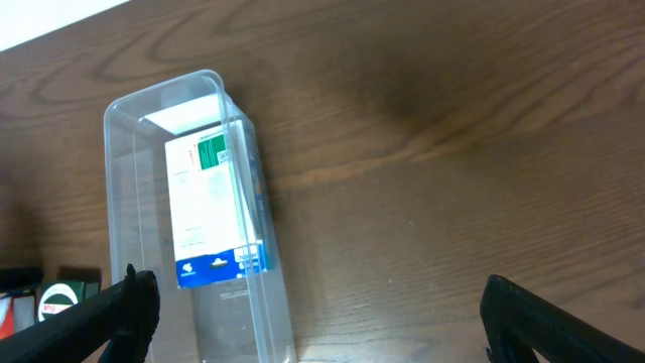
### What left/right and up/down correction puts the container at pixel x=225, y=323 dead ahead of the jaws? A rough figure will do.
11 cm to the left; 22 cm down

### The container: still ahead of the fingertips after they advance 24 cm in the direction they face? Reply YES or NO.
NO

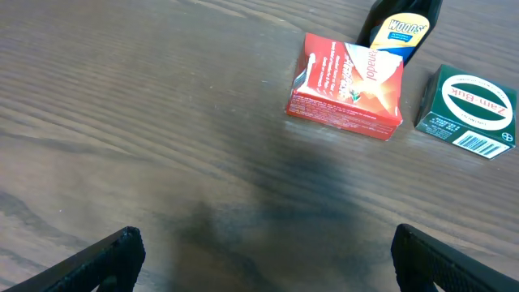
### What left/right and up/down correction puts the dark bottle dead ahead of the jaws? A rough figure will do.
11 cm to the right; 7 cm up

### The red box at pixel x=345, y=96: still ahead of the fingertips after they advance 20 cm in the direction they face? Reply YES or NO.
NO

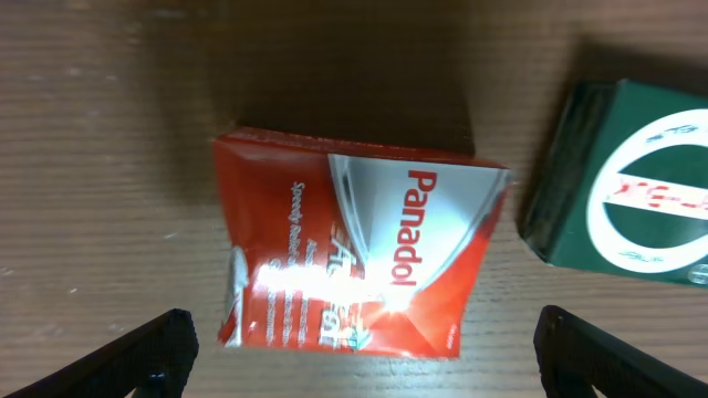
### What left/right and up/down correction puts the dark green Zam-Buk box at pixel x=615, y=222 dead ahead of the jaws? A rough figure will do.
9 cm to the right; 1 cm up

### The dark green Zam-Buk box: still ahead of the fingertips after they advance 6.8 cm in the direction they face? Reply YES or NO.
NO

